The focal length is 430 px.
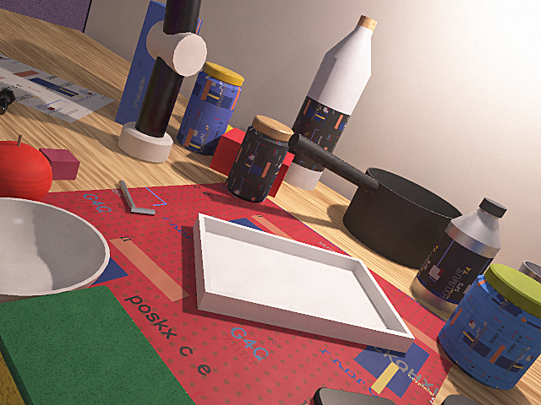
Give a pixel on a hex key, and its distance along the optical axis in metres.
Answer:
(131, 203), 0.466 metres

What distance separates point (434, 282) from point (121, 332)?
435 millimetres

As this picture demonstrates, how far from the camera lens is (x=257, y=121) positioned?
1.951 ft

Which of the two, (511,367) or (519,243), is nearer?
(511,367)

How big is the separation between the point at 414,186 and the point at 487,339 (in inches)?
15.32

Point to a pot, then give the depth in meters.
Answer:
[386, 210], 0.642 meters

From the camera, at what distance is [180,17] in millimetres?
538

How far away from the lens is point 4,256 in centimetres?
31.9

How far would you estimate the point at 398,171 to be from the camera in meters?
0.824

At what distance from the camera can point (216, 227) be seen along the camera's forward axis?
48.9 cm

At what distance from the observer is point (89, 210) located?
43.1 centimetres

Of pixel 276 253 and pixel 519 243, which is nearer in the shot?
pixel 276 253

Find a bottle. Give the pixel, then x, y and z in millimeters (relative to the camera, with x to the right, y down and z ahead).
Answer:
(460, 256), at (239, 69, 542)

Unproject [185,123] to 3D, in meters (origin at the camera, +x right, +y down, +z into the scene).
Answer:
(-0.142, -0.132, 0.719)

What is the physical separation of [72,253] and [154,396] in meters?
0.164

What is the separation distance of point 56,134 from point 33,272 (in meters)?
0.305

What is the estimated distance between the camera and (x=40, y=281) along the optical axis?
0.312 m

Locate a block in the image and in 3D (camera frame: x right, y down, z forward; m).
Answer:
(62,164), at (-0.220, -0.041, 0.454)

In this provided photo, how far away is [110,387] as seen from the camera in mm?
215

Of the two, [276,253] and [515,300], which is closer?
[515,300]

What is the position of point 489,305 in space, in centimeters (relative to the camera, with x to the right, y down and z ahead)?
(21.8, 10.3, 42.8)
